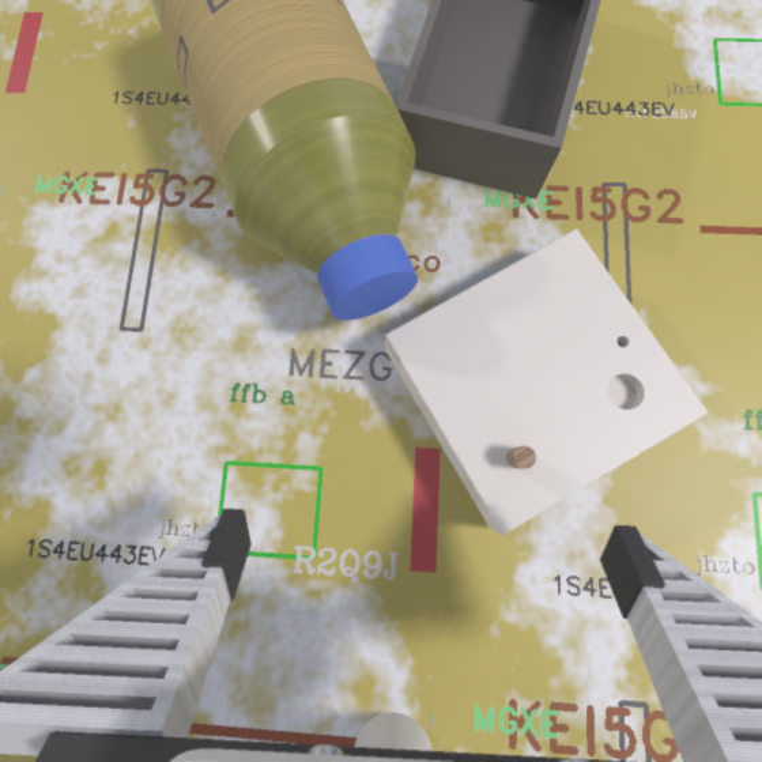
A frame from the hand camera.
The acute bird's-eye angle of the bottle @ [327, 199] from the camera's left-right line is 67 degrees.
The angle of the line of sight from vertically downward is 11 degrees.
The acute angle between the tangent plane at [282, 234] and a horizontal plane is 69 degrees.
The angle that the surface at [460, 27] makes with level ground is 0 degrees.
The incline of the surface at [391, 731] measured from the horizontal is 90 degrees.
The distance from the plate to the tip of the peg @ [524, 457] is 1 centimetre.
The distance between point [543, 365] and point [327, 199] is 9 centimetres.
